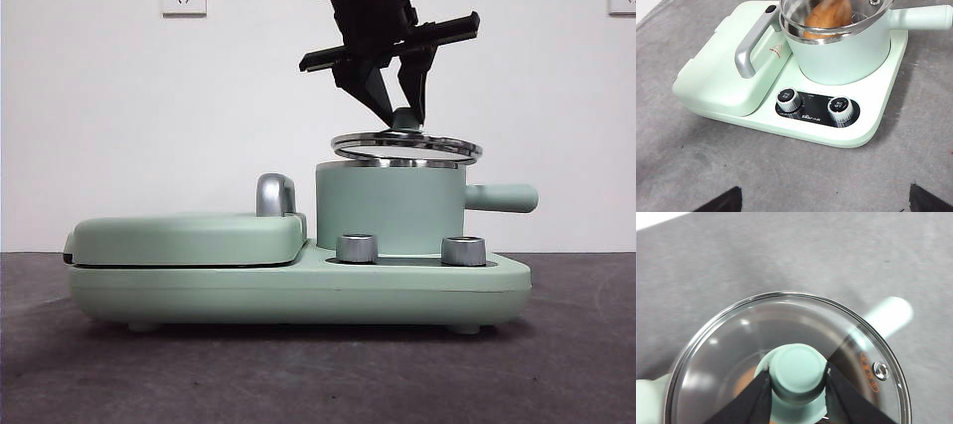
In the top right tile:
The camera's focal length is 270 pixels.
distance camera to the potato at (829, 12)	37.6 cm.
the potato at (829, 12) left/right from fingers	0.6 cm to the right.
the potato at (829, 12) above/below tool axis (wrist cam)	8.4 cm up.
